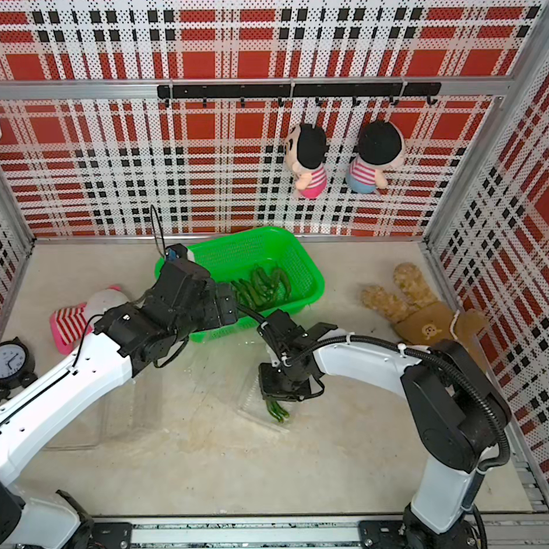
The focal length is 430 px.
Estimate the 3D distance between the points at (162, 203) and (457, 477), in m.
0.939
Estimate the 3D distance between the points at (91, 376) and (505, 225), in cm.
97.4
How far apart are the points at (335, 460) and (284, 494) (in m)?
0.125
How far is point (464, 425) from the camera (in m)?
0.489
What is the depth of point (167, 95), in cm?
90.5
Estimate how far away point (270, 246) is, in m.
1.096
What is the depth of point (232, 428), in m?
0.890
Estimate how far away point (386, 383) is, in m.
0.567
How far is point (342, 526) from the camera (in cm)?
78.3
